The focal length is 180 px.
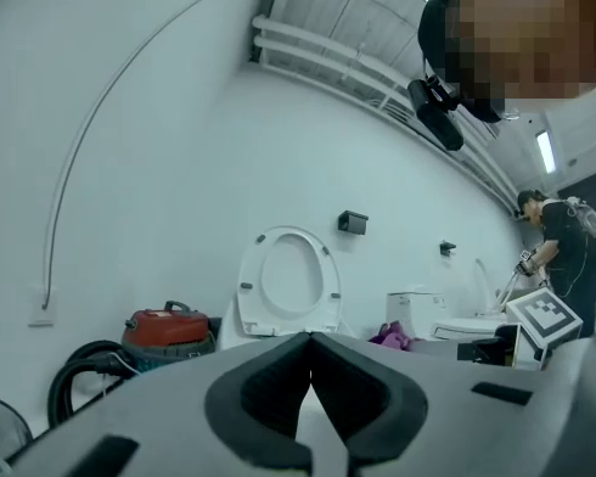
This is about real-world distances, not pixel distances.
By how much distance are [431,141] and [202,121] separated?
8.616ft

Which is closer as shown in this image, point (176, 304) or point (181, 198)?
point (176, 304)

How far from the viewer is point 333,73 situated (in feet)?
5.52

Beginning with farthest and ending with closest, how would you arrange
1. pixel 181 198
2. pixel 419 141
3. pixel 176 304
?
pixel 419 141, pixel 181 198, pixel 176 304

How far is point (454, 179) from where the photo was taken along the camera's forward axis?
6.539 feet

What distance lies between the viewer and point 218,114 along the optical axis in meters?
1.17

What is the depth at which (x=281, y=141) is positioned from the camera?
1253 mm

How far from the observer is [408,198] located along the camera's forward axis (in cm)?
149.9

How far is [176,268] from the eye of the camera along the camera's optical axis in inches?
32.75

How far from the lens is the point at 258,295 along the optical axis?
561mm

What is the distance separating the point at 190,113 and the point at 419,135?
2405mm

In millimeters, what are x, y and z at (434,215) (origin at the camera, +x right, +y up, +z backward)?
(1374, 236, -1573)

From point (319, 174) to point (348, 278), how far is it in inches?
29.08

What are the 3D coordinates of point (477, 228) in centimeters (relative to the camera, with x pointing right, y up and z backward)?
(244.2, 15.9, -187.6)

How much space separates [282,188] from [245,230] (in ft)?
1.21

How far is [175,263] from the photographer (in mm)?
836

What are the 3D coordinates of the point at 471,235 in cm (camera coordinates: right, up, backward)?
(216.2, 5.2, -175.8)

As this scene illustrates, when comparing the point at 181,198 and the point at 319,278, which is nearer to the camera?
the point at 319,278

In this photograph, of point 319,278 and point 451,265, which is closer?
point 319,278

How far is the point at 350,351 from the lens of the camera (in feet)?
0.27

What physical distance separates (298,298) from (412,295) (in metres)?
0.63

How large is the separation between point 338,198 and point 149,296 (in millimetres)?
1266

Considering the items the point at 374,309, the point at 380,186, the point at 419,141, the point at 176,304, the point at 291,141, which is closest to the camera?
the point at 176,304
